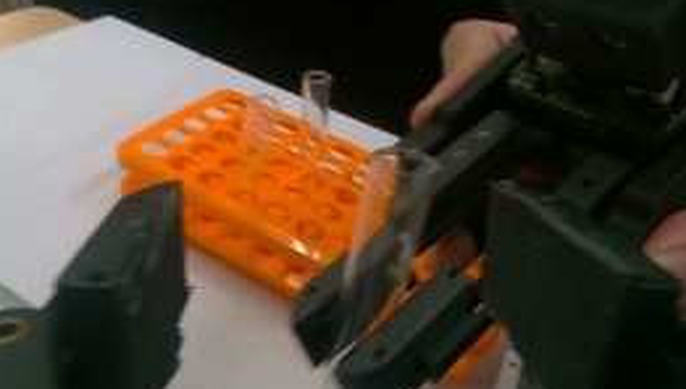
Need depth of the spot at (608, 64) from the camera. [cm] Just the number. 16
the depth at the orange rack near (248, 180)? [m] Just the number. 0.34
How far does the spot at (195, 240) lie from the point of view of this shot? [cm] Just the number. 34
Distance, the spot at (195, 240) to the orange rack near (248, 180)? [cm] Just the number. 5
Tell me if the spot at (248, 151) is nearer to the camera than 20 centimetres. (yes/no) no
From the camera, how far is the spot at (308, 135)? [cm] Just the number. 35
